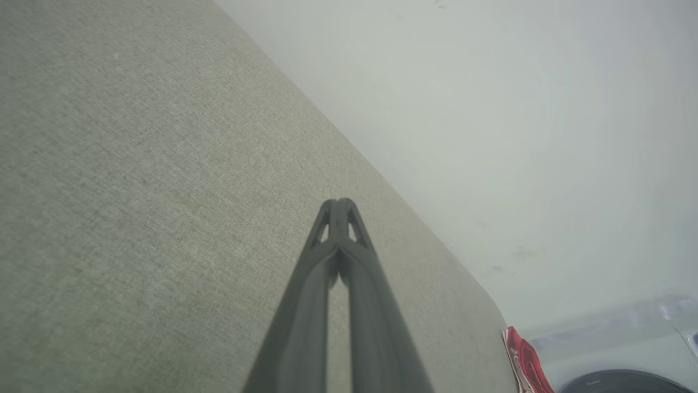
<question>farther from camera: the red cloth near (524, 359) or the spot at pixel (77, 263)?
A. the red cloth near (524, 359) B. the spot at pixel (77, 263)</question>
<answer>A</answer>
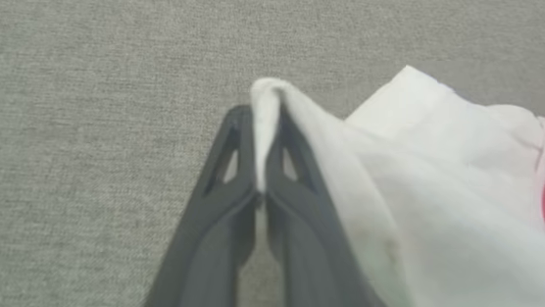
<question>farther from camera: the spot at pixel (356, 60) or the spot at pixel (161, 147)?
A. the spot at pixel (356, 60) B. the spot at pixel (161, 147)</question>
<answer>A</answer>
